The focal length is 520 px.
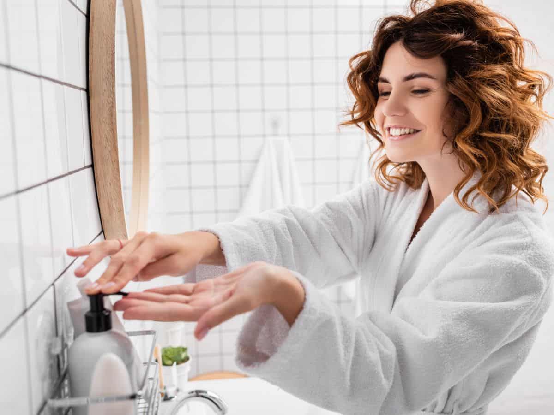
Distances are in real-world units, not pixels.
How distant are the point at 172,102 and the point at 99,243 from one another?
161 cm

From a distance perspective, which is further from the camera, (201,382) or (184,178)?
(184,178)

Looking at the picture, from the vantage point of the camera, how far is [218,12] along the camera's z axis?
2.12 metres

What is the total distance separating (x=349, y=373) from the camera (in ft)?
2.27

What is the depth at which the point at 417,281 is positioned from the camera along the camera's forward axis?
102cm

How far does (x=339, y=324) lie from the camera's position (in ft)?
2.19

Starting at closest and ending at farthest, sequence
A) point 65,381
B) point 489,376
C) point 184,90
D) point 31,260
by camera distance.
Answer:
1. point 31,260
2. point 65,381
3. point 489,376
4. point 184,90

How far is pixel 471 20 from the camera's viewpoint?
1015 millimetres

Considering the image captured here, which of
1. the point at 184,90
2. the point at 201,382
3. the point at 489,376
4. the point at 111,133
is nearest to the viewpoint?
the point at 111,133

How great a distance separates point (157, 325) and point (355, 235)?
2.44ft

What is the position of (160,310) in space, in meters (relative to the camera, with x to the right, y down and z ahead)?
(-0.12, 0.11, 0.55)

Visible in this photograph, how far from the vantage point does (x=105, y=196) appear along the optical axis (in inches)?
32.3

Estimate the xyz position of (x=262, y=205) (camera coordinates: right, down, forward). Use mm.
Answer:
(-61, -7, 2184)

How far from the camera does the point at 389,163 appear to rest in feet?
4.26

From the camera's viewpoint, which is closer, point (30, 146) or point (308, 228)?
point (30, 146)

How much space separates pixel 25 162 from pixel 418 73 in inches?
29.8

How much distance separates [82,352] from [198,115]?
1.73 meters

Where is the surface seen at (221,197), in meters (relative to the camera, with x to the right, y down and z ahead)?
(-0.24, -0.04, 2.23)

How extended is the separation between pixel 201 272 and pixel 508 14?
162cm

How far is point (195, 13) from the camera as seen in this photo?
2111 mm

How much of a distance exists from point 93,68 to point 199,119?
55.8 inches

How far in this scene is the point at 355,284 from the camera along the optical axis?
221 centimetres

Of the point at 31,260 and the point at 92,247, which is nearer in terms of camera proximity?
the point at 31,260
